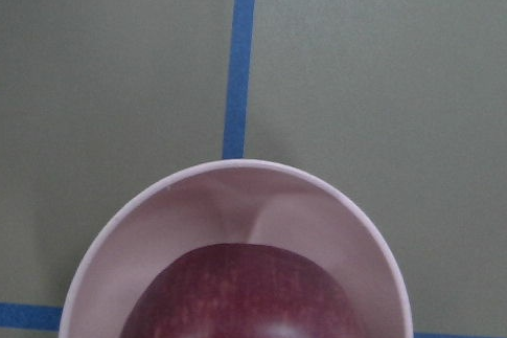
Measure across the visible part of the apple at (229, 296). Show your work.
Physical size ≈ 7.1 cm
Edge pixels: (141, 296), (346, 296)
Apparent size = 346 - 141 = 205 px
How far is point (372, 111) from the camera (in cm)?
23.5
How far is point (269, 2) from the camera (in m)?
0.237
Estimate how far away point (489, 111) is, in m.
0.242
